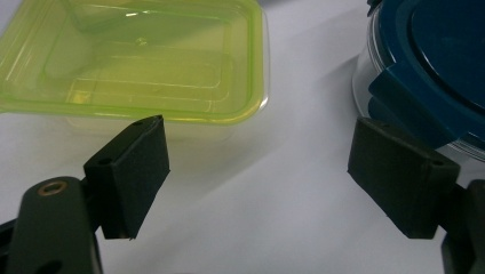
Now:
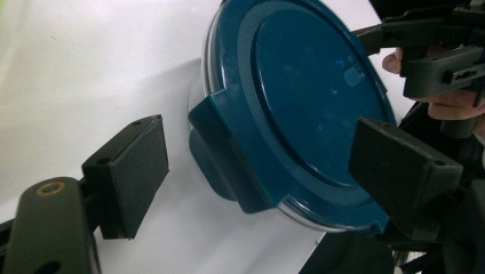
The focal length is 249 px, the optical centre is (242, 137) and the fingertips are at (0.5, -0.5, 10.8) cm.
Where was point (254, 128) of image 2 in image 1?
[425, 85]
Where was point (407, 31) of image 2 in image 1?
out of view
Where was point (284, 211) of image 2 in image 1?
[466, 148]
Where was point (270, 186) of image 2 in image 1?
[449, 124]
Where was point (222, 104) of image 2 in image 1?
[396, 73]
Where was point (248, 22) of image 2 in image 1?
[400, 15]
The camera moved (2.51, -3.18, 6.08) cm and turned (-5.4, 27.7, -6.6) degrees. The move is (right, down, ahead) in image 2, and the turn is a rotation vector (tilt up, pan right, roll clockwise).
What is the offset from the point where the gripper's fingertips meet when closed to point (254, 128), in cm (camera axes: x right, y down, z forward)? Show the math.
Match in image 1: (425, 85)
Lens distortion: small
Corrected for the turn = (425, 85) rotated by (5.4, -27.7, 6.6) degrees = (286, 84)
Shift in y = 84 - 128 = -44 px
Pixels from centre = 84 - 137 = -53 px
Depth = (focal length × move down - pixels from centre × move ahead) / shift = (249 × (-3.18) - (-53) × 6.08) / (-44) = (-791.82 - (-322.24)) / (-44) = -469.58 / (-44) = 10.7 cm
Right of the camera = (x - centre x) × depth / focal length = (254 - 242) × 10.7 / 249 = 0.5 cm
Down from the camera = (y - centre y) × depth / focal length = (128 - 137) × 10.7 / 249 = -0.4 cm
Offset = (right, down, depth) - fingertips = (0.5, -0.4, 10.7) - (0.5, -0.5, 10.8) = (0.0, 0.1, -0.1) cm
Would the fingertips close on that exact spot? yes
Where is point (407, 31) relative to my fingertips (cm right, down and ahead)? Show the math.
Match in image 1: out of view, so can't triangulate
Estimated depth ≈ 20.1 cm
Right of the camera ≈ 13.5 cm
Down from the camera ≈ -8.7 cm
Offset = (right, down, depth) - fingertips = (13.5, -8.7, 20.1) - (0.5, -0.5, 10.8) = (13.0, -8.2, 9.3) cm
Would the fingertips close on that exact spot? no
